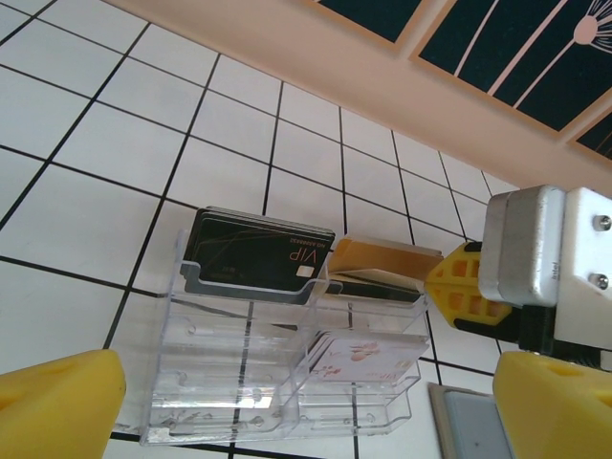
Input: If a robot asked for the rightmost of the black card seen at (x=258, y=253) and the pale card seen at (x=363, y=359) picked the black card seen at (x=258, y=253), did it make a mistake? Format: JSON
Output: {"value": "yes"}
Input: Which of the pale card seen at (x=363, y=359) or the black card seen at (x=258, y=253) could be slid right, as the camera sees it, without getting any closer to the other? Format: JSON
Output: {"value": "the pale card"}
